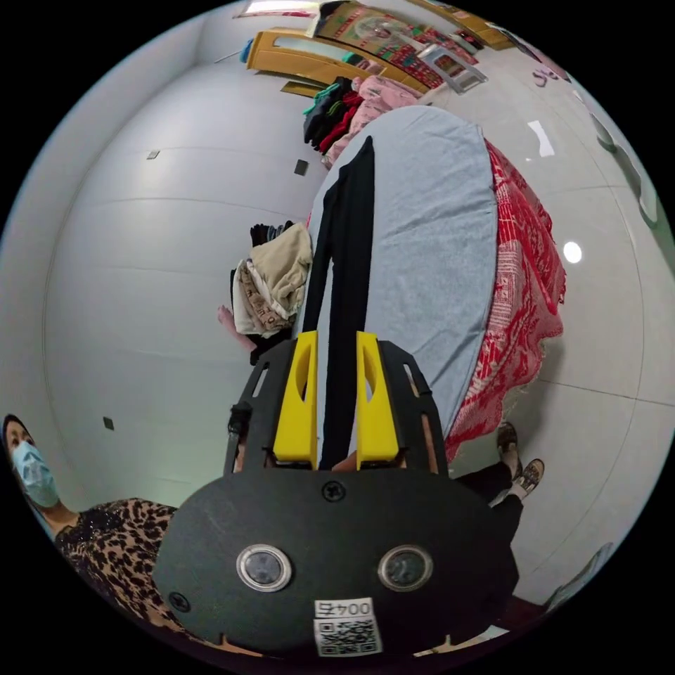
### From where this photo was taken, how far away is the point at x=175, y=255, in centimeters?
Close to 133.8 centimeters.

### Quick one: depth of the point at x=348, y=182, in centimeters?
Roughly 70.8 centimeters.

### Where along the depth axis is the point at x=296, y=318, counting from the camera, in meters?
Its depth is about 1.296 meters.

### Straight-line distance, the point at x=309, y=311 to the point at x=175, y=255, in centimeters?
The distance is about 150.7 centimeters.

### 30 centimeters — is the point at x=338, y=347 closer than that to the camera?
No

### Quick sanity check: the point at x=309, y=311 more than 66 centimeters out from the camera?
Yes

